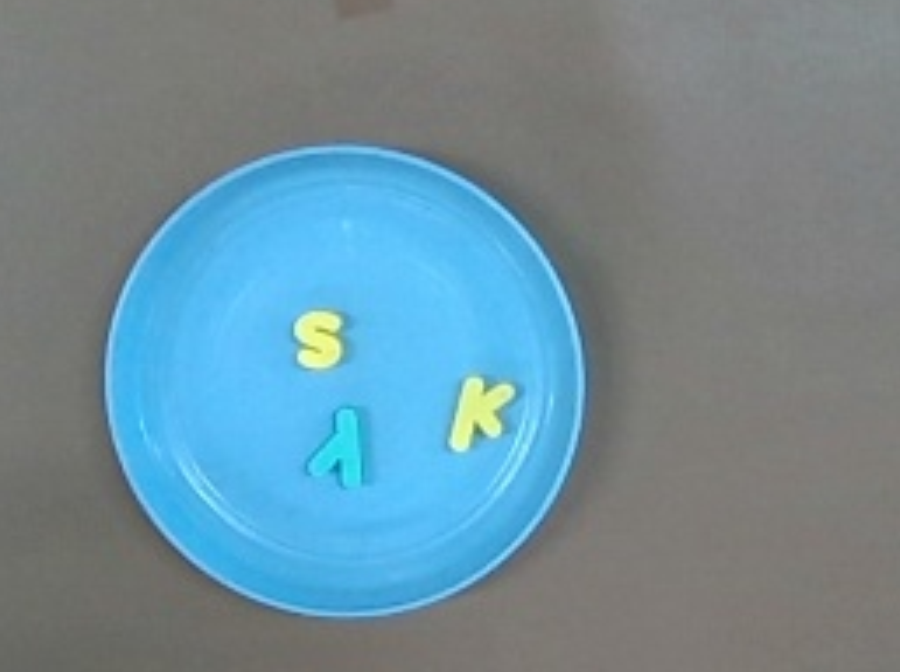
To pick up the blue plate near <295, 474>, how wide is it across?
198 millimeters
